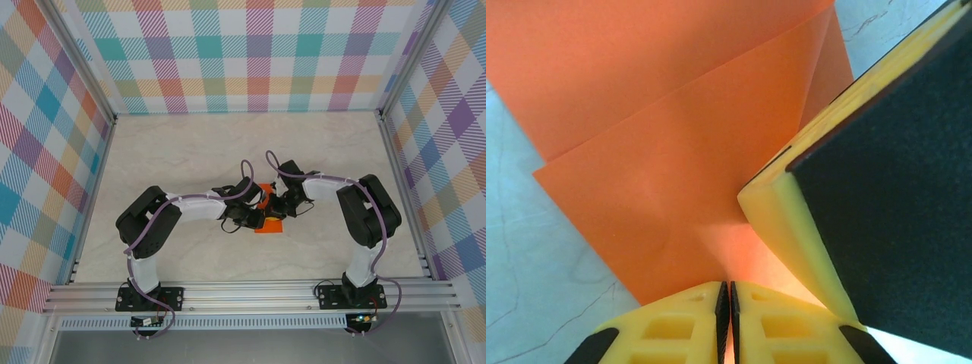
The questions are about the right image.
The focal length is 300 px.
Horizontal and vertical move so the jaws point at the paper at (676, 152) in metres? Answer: left 0.014 metres / up 0.045 metres
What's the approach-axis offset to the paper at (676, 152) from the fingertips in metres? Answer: 0.007 metres
